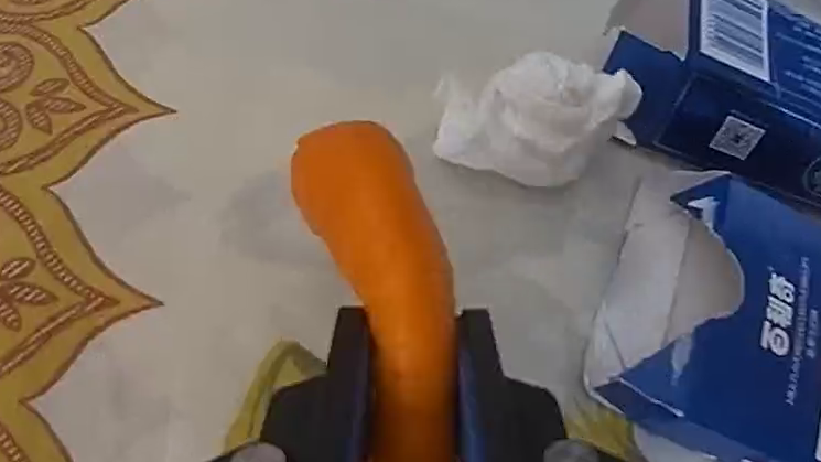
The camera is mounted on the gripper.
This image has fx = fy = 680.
**Question:** Would you need to add to the torn blue carton near x=749, y=341's x-coordinate to reach the centre's x?
**Answer:** no

**Question:** To centre the tissue, which direction would be productive to pan, right or left?
**Answer:** right

